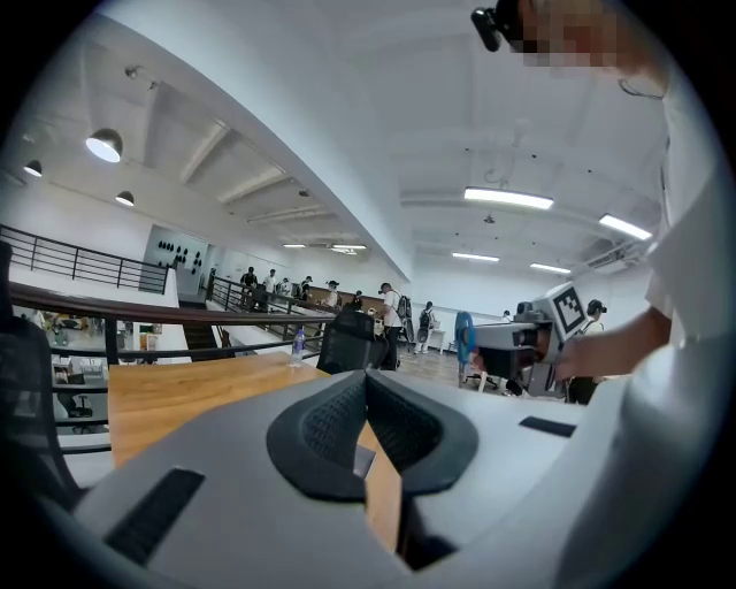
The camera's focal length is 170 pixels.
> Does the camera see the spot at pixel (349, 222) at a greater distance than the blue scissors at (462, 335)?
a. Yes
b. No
a
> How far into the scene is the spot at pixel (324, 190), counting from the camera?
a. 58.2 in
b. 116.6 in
a
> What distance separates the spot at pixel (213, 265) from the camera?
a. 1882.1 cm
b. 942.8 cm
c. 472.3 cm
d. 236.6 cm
c
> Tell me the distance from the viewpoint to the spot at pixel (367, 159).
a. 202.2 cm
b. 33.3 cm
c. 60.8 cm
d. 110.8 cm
a
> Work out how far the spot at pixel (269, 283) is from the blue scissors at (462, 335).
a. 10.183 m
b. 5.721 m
b
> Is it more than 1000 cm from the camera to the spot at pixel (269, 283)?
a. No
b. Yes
a
